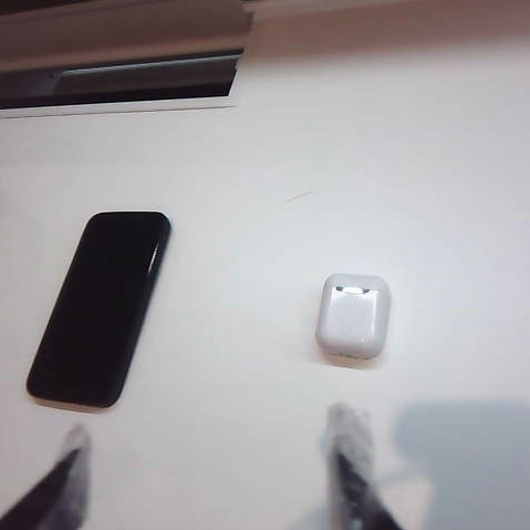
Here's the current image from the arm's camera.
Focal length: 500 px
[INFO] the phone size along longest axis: 16.7 centimetres
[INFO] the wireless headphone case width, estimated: 4.4 centimetres
